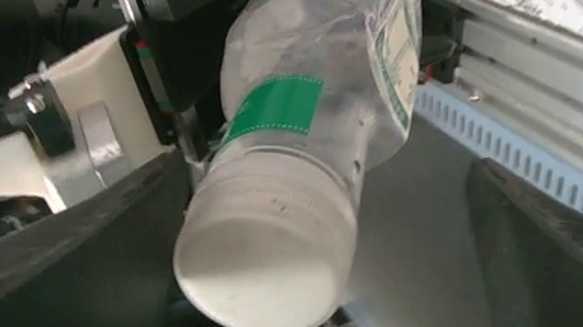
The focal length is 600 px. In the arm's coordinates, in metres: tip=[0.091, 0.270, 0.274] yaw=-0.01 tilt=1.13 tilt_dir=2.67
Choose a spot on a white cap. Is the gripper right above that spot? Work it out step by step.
White cap: at (267, 239)
Going straight down, the gripper lands at: (351, 159)
Error right in the image ≈ 0.021 m (measured in the arm's xy plane; from this camera angle, the point appears left of the landing spot)
Error up in the image ≈ 0.001 m
Image right, in the arm's axes = (cos(yaw), sin(yaw)) = (cos(-0.01), sin(-0.01)) = (1.000, -0.010)
Image up, in the arm's axes = (-sin(yaw), cos(yaw)) = (0.010, 1.000)
Move = error right × image right + error up × image up = 0.021 × (1.000, -0.010) + 0.001 × (0.010, 1.000) = (0.021, 0.001) m
New position = tip + move = (0.091, 0.270) + (0.021, 0.001) = (0.112, 0.271) m
Length of the move = √(0.021² + 0.001²) = 0.021 m
Lined up (within 0.02 m)? 0.021 ≥ 0.02, so no
